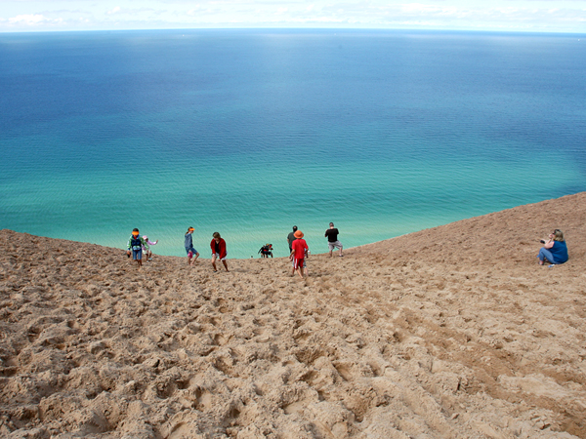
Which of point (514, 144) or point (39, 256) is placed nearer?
point (39, 256)

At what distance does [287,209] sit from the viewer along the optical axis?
1324 inches

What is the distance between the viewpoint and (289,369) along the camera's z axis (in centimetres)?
646

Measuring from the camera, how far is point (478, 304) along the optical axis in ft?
28.9

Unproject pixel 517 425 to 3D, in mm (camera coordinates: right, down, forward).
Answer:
(2931, 2701, 5105)

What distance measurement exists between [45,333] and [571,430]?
8514 mm

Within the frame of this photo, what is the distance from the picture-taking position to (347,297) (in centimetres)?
996

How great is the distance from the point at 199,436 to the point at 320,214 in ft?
93.0

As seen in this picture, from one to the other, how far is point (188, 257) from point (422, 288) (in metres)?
8.48

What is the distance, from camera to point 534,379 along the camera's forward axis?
5949 millimetres

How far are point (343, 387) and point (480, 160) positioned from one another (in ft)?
155

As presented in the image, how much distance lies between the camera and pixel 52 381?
5805 millimetres

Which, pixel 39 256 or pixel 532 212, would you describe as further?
pixel 532 212

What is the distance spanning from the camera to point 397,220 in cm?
3150

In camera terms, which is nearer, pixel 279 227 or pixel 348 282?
pixel 348 282

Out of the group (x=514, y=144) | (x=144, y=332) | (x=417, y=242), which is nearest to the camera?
(x=144, y=332)

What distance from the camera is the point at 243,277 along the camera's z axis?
1218 centimetres

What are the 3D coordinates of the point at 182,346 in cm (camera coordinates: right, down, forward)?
(-208, 239, 733)

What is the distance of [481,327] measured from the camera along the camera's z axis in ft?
25.1

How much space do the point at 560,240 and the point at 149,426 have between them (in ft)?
37.6

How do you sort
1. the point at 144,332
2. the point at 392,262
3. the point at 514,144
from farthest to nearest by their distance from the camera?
1. the point at 514,144
2. the point at 392,262
3. the point at 144,332

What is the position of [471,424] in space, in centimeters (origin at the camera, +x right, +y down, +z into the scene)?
(236, 272, 516)

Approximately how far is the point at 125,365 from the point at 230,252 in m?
19.1
